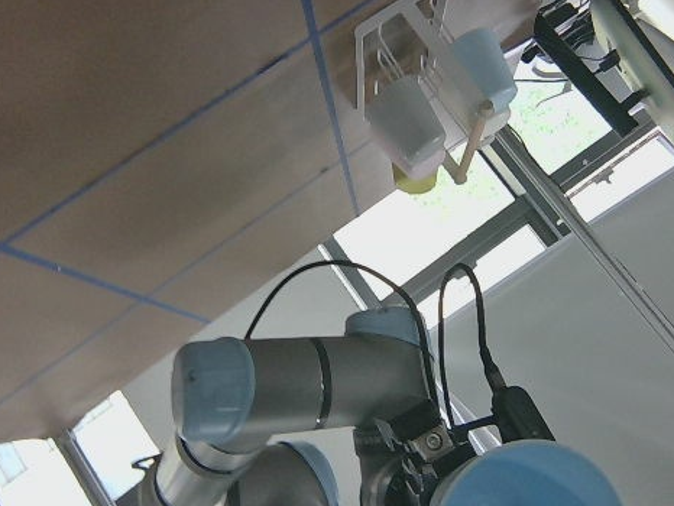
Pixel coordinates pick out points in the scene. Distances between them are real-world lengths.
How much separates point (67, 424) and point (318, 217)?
700 millimetres

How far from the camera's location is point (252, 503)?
77.1cm

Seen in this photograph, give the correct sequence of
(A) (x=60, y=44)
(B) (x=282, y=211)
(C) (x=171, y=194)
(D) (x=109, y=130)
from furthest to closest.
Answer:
1. (B) (x=282, y=211)
2. (C) (x=171, y=194)
3. (D) (x=109, y=130)
4. (A) (x=60, y=44)

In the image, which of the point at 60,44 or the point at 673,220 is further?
the point at 673,220

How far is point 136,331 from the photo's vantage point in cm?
124.0

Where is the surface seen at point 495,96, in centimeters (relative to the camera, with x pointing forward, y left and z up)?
(77.4, -18.6, 18.4)

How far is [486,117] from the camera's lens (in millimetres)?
745

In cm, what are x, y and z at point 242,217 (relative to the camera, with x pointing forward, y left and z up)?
(107.3, 14.9, 5.6)

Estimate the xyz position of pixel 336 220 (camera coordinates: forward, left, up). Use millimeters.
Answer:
(1422, 1, 69)

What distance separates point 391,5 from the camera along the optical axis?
771 mm

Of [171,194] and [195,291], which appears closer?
[171,194]

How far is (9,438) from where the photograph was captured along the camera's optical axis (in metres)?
1.31

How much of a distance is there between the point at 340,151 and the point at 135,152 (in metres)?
0.42

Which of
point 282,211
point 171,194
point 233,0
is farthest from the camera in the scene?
point 282,211

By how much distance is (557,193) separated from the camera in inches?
56.89

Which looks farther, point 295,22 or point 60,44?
point 295,22

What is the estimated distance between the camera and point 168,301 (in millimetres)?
1205

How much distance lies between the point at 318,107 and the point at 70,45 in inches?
15.99

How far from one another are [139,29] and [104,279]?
1.565ft

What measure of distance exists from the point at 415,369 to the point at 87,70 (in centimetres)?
37.5

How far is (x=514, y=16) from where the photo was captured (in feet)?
3.40

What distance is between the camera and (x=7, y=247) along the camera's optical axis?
732mm

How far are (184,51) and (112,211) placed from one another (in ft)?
0.84
